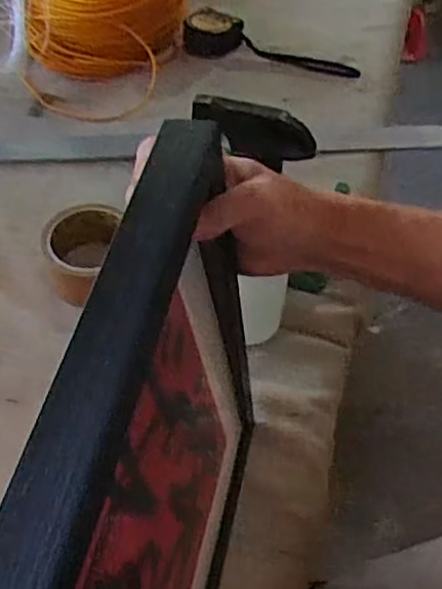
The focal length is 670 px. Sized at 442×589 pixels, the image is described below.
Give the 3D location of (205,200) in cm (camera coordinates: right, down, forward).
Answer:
(-0.8, -5.0, 35.9)

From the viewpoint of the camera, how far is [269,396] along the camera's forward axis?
59.3cm

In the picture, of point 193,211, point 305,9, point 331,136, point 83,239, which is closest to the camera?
point 193,211

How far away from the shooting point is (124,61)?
0.865 meters

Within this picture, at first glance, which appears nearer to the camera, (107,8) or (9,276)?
(9,276)

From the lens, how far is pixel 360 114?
0.893 m

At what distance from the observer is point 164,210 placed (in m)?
0.355

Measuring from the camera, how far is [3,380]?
1.971 feet

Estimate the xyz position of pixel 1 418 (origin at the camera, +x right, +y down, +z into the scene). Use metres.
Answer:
(-0.194, 0.109, 0.577)

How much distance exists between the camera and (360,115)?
892mm

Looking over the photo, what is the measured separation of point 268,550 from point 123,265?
0.925 ft

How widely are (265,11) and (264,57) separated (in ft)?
0.350

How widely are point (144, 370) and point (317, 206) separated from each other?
139 millimetres

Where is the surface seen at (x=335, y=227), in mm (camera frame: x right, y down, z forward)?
(67, -39, 393)

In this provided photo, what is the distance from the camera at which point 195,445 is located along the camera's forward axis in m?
0.428

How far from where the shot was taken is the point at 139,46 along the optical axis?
34.19 inches

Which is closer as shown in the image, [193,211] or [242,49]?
[193,211]

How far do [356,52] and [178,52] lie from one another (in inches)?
9.65

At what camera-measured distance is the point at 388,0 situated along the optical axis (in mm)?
1079

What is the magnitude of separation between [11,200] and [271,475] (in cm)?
42.0

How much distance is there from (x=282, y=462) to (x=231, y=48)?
0.605m

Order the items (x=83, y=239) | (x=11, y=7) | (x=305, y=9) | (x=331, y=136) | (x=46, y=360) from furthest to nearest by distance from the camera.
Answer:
1. (x=305, y=9)
2. (x=11, y=7)
3. (x=331, y=136)
4. (x=83, y=239)
5. (x=46, y=360)
